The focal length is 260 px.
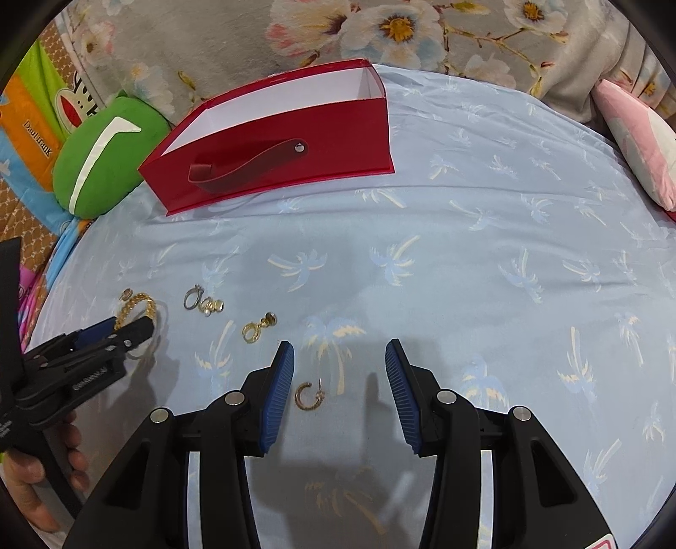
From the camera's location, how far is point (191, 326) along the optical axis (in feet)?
0.64

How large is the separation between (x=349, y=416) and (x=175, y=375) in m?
0.14

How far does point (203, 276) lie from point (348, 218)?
0.488ft

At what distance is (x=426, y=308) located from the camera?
0.17m

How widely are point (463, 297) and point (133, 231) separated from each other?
46.0 cm

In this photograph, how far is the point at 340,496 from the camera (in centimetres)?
11.0

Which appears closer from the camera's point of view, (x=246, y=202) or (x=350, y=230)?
(x=350, y=230)

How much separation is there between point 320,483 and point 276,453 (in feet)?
0.11

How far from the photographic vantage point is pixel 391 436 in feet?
0.42

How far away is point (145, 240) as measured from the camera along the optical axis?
293 mm

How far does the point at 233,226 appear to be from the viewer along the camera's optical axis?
26.0 centimetres

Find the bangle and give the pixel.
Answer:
[134,308]

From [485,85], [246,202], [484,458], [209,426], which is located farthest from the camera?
[485,85]

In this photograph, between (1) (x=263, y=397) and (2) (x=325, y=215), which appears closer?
(1) (x=263, y=397)

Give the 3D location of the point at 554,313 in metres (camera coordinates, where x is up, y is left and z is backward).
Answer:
(-0.022, -0.161, -0.147)

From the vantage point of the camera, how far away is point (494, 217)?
21.1cm

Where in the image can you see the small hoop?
[309, 396]

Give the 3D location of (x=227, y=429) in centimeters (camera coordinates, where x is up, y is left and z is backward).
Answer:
(-4.2, 3.2, -6.2)

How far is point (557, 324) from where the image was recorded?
0.14 metres
